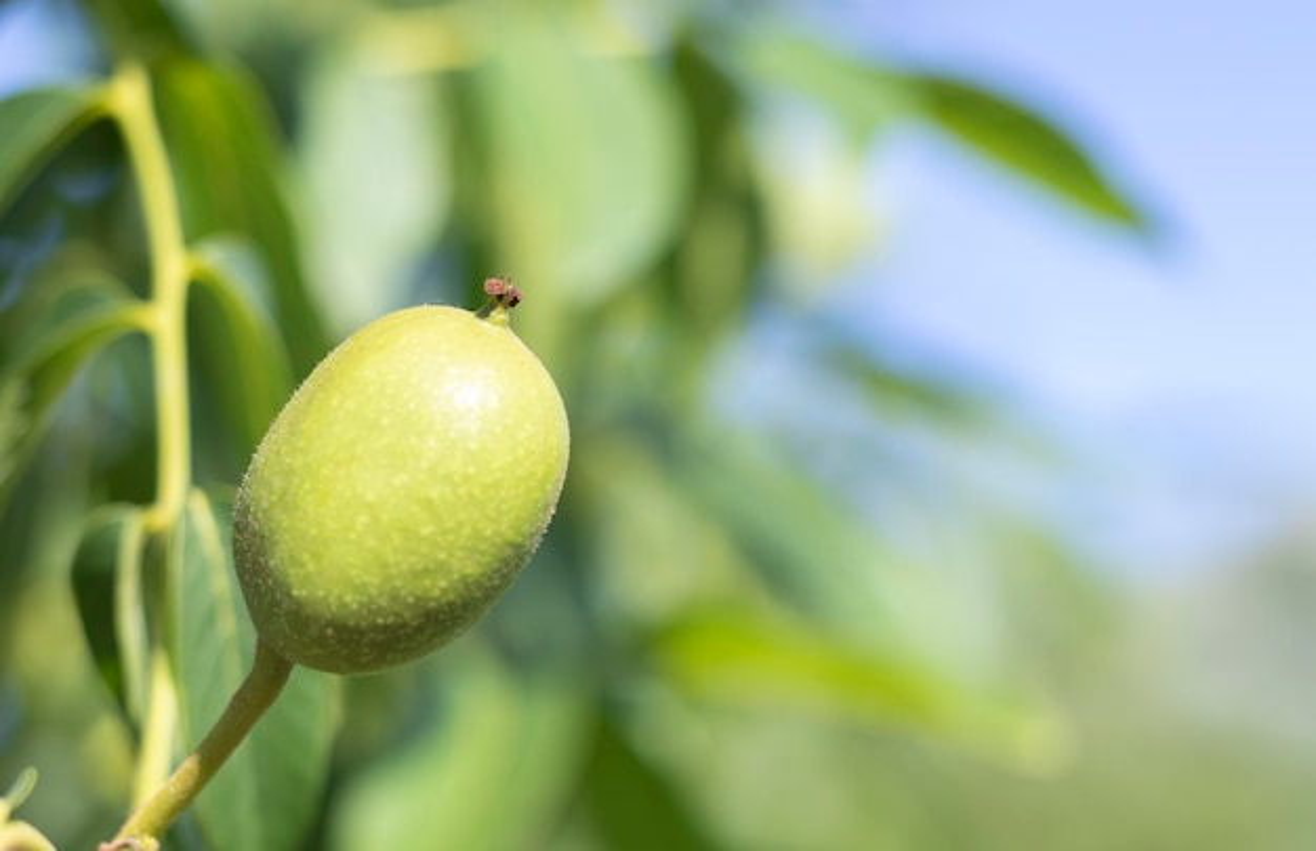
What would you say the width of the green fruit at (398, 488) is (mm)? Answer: 26mm.
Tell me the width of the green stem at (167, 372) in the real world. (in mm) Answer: 4mm.
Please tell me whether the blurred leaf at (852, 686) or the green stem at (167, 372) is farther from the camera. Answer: The blurred leaf.
